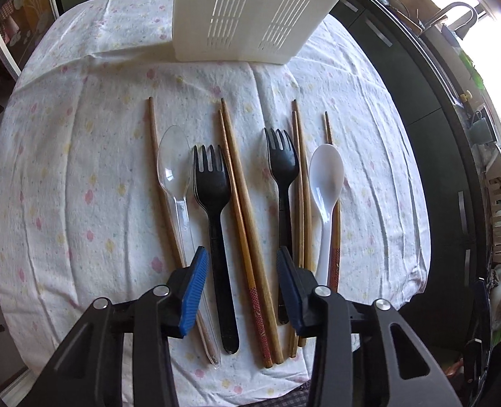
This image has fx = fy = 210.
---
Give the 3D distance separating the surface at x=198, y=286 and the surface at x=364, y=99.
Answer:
31.2 centimetres
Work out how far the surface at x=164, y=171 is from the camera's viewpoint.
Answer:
14.6 centimetres
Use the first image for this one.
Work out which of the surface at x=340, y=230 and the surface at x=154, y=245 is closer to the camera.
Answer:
the surface at x=154, y=245
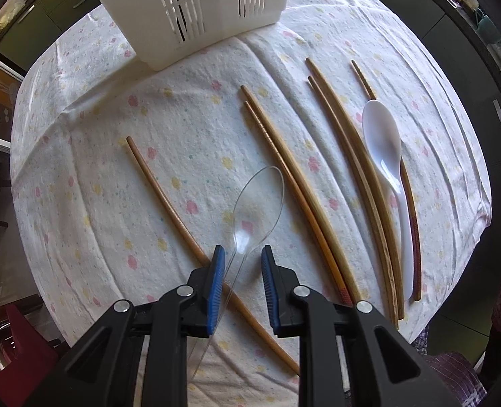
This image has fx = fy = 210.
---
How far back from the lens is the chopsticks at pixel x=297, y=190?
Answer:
13.0 centimetres
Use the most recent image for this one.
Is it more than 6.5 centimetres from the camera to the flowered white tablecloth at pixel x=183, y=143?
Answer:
yes
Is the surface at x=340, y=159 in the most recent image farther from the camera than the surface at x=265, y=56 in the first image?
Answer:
no
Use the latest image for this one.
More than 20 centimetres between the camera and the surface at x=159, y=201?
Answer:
no
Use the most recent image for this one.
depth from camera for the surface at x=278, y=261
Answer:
13.2 centimetres
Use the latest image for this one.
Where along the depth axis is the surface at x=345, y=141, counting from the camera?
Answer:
13.4 centimetres
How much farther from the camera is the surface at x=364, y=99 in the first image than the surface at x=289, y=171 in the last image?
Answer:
11.3 centimetres
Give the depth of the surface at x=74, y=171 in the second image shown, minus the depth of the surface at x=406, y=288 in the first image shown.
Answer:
-8.4 centimetres
